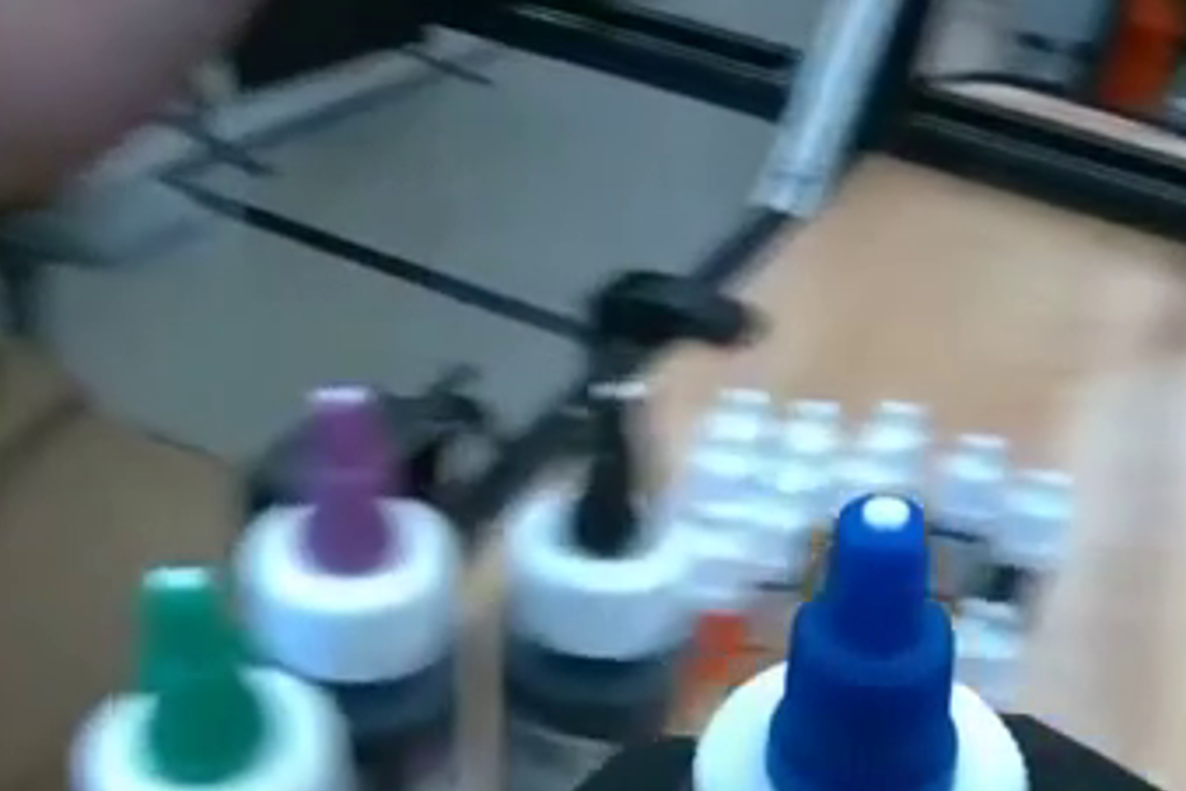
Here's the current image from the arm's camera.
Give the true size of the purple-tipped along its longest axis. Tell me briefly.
2.5 cm or so.

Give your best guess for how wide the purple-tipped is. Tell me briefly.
1.1 cm or so.

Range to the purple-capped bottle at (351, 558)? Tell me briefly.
Depth: 15.4 cm.

